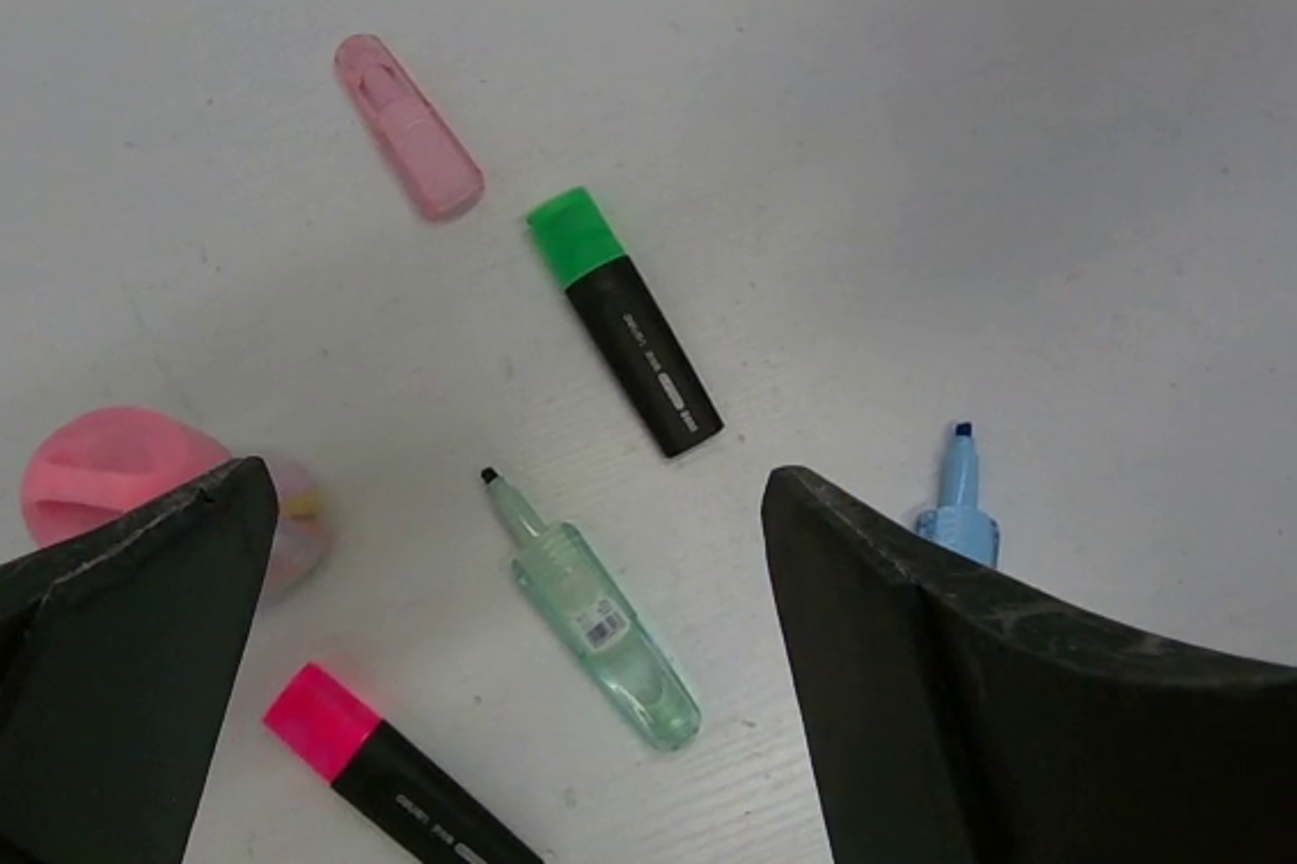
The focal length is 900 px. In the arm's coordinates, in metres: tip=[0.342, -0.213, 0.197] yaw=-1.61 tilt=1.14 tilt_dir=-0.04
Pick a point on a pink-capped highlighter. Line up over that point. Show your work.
Pink-capped highlighter: pixel (406, 794)
Spot straight below the gripper: (534, 554)
Error right in the picture ≈ -0.041 m
Error up in the picture ≈ -0.078 m
Picture right, in the arm's axes = (cos(yaw), sin(yaw)) = (cos(-1.61), sin(-1.61)) = (-0.039, -0.999)
Picture up, in the arm's axes = (-sin(yaw), cos(yaw)) = (0.999, -0.039)
Move = error right · picture right + error up · picture up = -0.041 · (-0.039, -0.999) + (-0.078) · (0.999, -0.039) = (-0.076, 0.044) m
Target = tip + move = (0.342, -0.213) + (-0.076, 0.044) = (0.266, -0.169) m
Distance to move = √((-0.076)² + 0.044²) = 0.088 m
Already lined up (within 0.02 m)? 0.088 ≥ 0.02, so no
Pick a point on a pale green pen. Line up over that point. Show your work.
Pale green pen: pixel (599, 610)
Spot straight below the gripper: (534, 554)
Error right in the picture ≈ 0.023 m
Error up in the picture ≈ -0.018 m
Picture right, in the arm's axes = (cos(yaw), sin(yaw)) = (cos(-1.61), sin(-1.61)) = (-0.039, -0.999)
Picture up, in the arm's axes = (-sin(yaw), cos(yaw)) = (0.999, -0.039)
Move = error right · picture right + error up · picture up = 0.023 · (-0.039, -0.999) + (-0.018) · (0.999, -0.039) = (-0.019, -0.022) m
Target = tip + move = (0.342, -0.213) + (-0.019, -0.022) = (0.323, -0.235) m
Distance to move = √((-0.019)² + (-0.022)²) = 0.029 m
Already lined up (within 0.02 m)? 0.029 ≥ 0.02, so no
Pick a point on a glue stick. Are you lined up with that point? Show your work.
Glue stick: pixel (118, 477)
Spot straight below the gripper: (534, 554)
Error right in the picture ≈ -0.090 m
Error up in the picture ≈ 0.008 m
Picture right, in the arm's axes = (cos(yaw), sin(yaw)) = (cos(-1.61), sin(-1.61)) = (-0.039, -0.999)
Picture up, in the arm's axes = (-sin(yaw), cos(yaw)) = (0.999, -0.039)
Move = error right · picture right + error up · picture up = -0.090 · (-0.039, -0.999) + 0.008 · (0.999, -0.039) = (0.012, 0.090) m
Target = tip + move = (0.342, -0.213) + (0.012, 0.090) = (0.354, -0.123) m
Distance to move = √(0.012² + 0.090²) = 0.091 m
Lined up (within 0.02 m)? 0.091 ≥ 0.02, so no
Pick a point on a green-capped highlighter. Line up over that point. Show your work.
Green-capped highlighter: pixel (626, 319)
Spot straight below the gripper: (534, 554)
Error right in the picture ≈ 0.033 m
Error up in the picture ≈ 0.083 m
Picture right, in the arm's axes = (cos(yaw), sin(yaw)) = (cos(-1.61), sin(-1.61)) = (-0.039, -0.999)
Picture up, in the arm's axes = (-sin(yaw), cos(yaw)) = (0.999, -0.039)
Move = error right · picture right + error up · picture up = 0.033 · (-0.039, -0.999) + 0.083 · (0.999, -0.039) = (0.082, -0.036) m
Target = tip + move = (0.342, -0.213) + (0.082, -0.036) = (0.424, -0.249) m
Distance to move = √(0.082² + (-0.036)²) = 0.090 m
Already lined up (within 0.02 m)? 0.090 ≥ 0.02, so no
